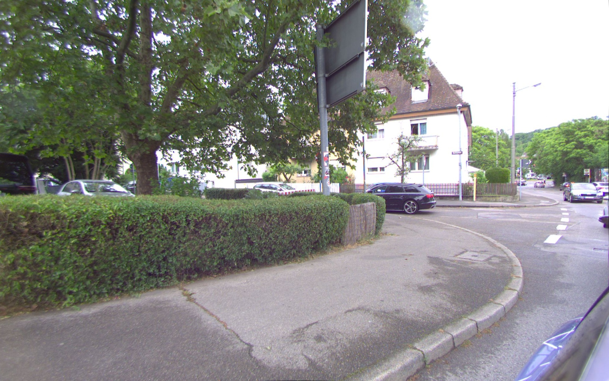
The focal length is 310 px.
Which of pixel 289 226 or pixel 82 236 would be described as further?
pixel 289 226

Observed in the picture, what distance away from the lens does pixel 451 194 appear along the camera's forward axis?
21453 millimetres

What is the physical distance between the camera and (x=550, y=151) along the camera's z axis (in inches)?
2645

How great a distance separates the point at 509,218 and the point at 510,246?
6.73m

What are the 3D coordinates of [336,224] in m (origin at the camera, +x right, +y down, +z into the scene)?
(0.69, 0.69, 6.03)

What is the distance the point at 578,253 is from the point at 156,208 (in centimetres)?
838

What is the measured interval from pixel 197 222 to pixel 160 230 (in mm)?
489

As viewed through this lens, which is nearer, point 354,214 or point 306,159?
point 354,214

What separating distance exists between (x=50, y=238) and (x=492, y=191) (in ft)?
75.3

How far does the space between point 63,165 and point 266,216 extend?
2087cm

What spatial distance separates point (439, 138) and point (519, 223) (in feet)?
49.5

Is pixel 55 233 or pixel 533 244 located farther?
pixel 533 244

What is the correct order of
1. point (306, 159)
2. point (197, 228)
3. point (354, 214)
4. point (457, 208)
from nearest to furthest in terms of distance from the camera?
point (197, 228), point (354, 214), point (306, 159), point (457, 208)

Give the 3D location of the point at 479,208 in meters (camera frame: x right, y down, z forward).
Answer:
(9.77, 1.13, 17.23)

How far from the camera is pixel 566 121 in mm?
57002

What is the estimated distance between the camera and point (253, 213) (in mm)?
4585

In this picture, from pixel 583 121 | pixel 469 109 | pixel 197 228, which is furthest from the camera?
pixel 583 121

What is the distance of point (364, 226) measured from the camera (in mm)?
7300

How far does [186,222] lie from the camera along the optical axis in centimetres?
407

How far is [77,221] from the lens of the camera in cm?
323

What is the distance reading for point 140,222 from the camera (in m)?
3.57

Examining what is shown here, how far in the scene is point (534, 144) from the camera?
7963cm

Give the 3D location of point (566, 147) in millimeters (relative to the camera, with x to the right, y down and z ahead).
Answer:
(46259, -6610, 54829)
